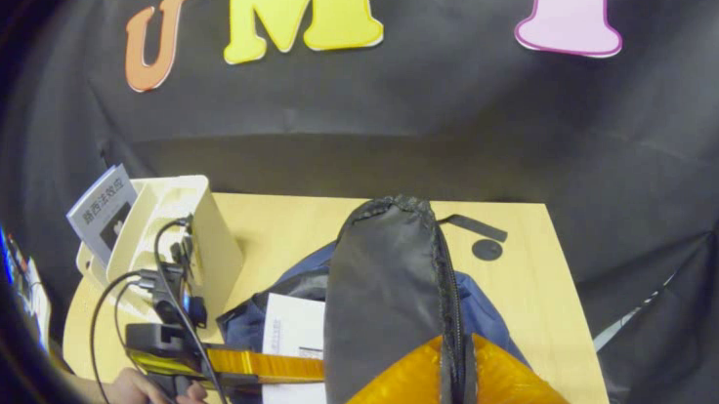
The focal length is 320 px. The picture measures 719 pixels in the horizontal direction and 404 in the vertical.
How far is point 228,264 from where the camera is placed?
58.4 cm

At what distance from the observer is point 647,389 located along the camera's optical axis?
51.0 cm

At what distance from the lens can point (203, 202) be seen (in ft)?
1.678

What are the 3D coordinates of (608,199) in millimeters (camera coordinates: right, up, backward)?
(528, 18, -544)

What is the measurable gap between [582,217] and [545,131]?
0.267 m

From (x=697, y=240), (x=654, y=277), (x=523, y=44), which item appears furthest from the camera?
(x=654, y=277)

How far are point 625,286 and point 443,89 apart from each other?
813 mm

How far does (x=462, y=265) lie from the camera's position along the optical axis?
0.549 meters

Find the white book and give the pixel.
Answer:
(294, 332)

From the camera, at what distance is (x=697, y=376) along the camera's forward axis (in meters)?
0.332

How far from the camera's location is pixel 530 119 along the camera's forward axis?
0.503 m

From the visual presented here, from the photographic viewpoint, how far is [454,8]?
1.382 ft

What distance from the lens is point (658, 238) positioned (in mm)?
534

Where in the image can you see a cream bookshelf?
(172,235)

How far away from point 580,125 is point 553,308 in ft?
1.257

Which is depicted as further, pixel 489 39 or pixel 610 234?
pixel 610 234

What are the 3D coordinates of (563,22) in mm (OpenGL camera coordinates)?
(282, 332, -355)

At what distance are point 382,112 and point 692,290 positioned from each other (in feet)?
3.060

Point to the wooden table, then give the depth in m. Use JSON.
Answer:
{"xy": [535, 303], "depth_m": 0.453}
